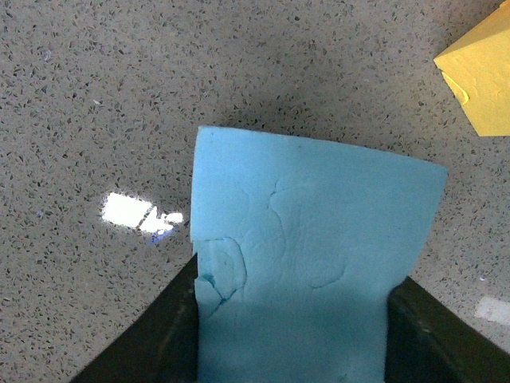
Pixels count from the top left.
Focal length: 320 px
How far off are the gripper fingertips from the blue block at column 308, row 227? Reply in plain English. 0.030 m in a straight line.
